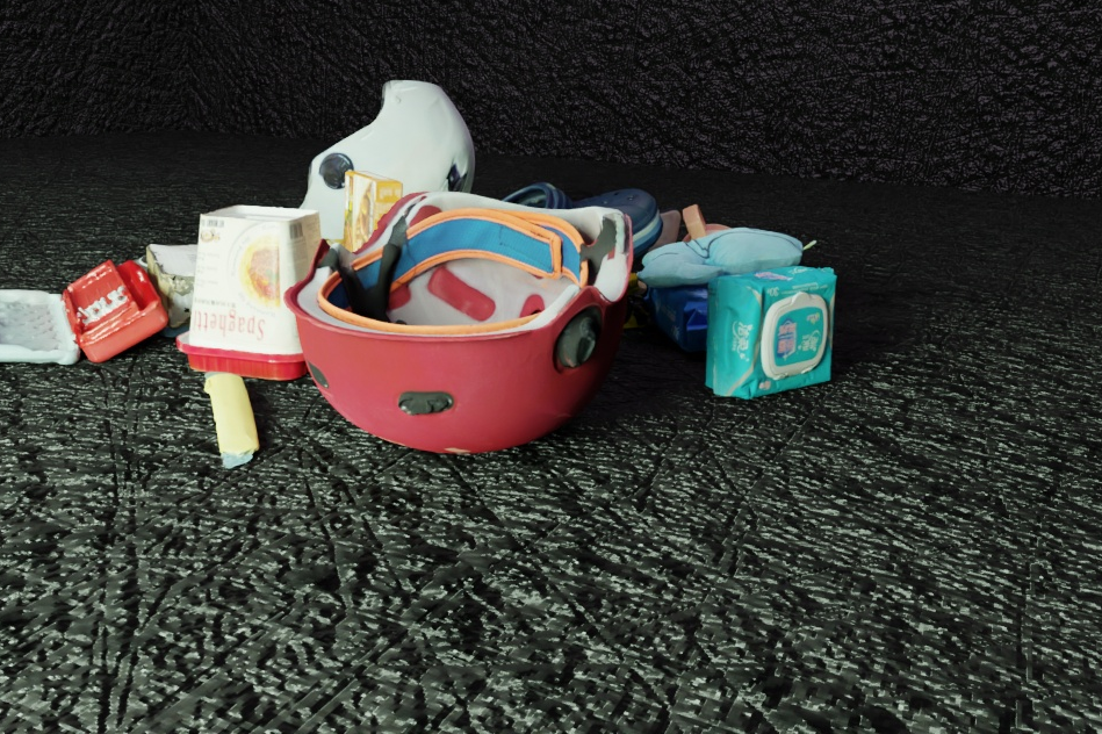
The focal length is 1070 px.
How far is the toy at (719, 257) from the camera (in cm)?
98.8
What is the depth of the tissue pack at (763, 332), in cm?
84.9
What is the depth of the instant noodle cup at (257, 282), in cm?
86.2
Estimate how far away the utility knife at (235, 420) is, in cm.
72.0
